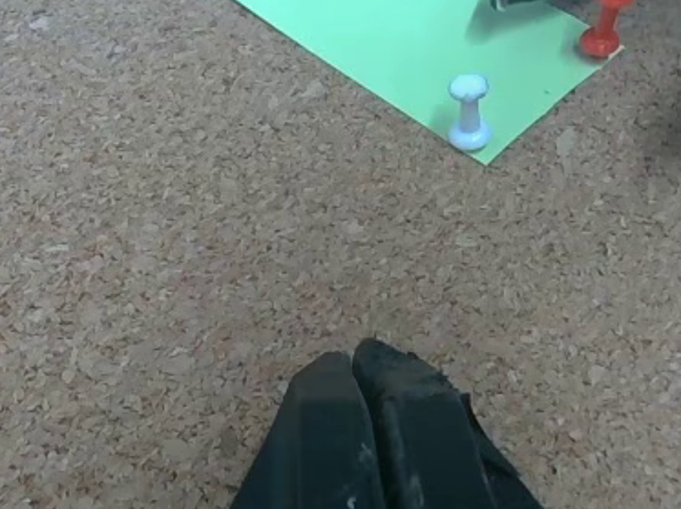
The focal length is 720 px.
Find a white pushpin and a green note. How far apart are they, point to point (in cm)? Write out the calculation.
White pushpin: at (470, 134), depth ≈ 13.3 cm
Green note: at (380, 2), depth ≈ 15.9 cm
Offset in the image plane ≈ 3.8 cm
Depth offset = 15.9 - 13.3 = 2.6 cm
Straight-line distance = sqrt(offset in the image plane^2 + depth offset^2) = sqrt(3.8^2 + 2.6^2) = 4.6 cm
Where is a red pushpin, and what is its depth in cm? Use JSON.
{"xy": [599, 39], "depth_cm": 14.5}
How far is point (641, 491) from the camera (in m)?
0.098
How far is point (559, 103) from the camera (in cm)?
14.2
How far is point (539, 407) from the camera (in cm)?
10.5
